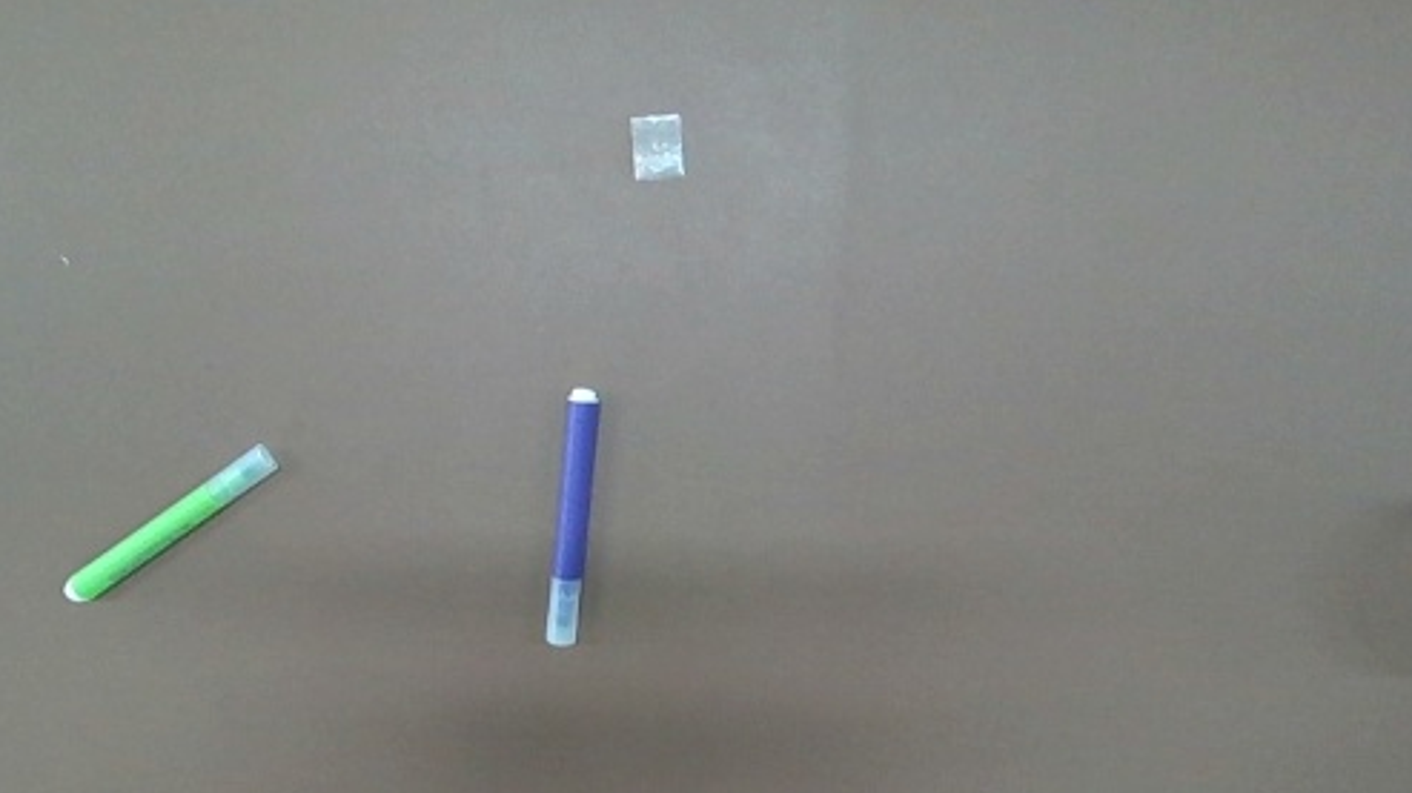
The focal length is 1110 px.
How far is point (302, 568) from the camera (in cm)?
58.2
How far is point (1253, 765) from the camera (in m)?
0.579
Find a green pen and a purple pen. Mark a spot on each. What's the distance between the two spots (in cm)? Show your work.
Green pen: pixel (253, 468), depth ~ 57.0 cm
Purple pen: pixel (585, 405), depth ~ 55.6 cm
Offset in the image plane ~ 17.4 cm
Depth offset = 57.0 - 55.6 = 1.4 cm
Distance = sqrt(offset in the image plane**2 + depth offset**2) = sqrt(17.4**2 + 1.4**2) = 17.5 cm
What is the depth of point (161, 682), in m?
0.595
